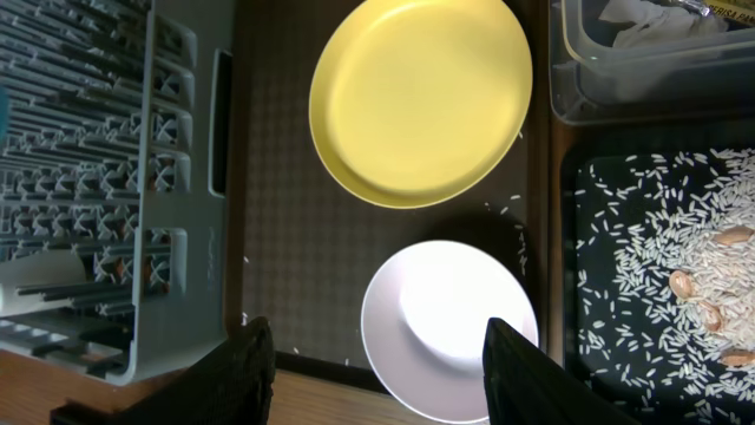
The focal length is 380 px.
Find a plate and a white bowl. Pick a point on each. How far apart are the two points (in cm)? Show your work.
Plate: at (420, 92), depth ~ 32.0 cm
White bowl: at (441, 288), depth ~ 29.9 cm
Gap in the image plane ~ 16.0 cm
Depth gap = 32.0 - 29.9 = 2.1 cm
Total distance = sqrt(gap in the image plane**2 + depth gap**2) = sqrt(16.0**2 + 2.1**2) = 16.1 cm
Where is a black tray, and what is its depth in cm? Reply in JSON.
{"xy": [602, 152], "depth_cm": 26.1}
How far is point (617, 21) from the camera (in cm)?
25.6
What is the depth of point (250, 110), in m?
0.401
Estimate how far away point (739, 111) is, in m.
0.230
